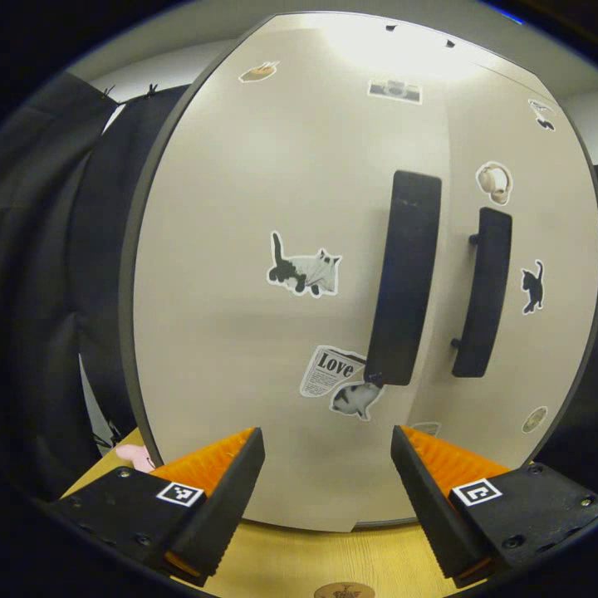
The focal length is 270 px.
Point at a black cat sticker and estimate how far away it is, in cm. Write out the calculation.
Pixel: (301, 272)
Opposite edges: (272, 258), (337, 282)
Span in the image = √((337 - 272)² + (282 - 258)²) = 69 px
Actual span ≈ 4.9 cm
Depth = focal length · actual span / span in the image = 270 · 4.9 / 69 = 19.2 cm
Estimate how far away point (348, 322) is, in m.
0.187
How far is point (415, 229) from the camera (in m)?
0.136
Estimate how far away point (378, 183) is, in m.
0.175
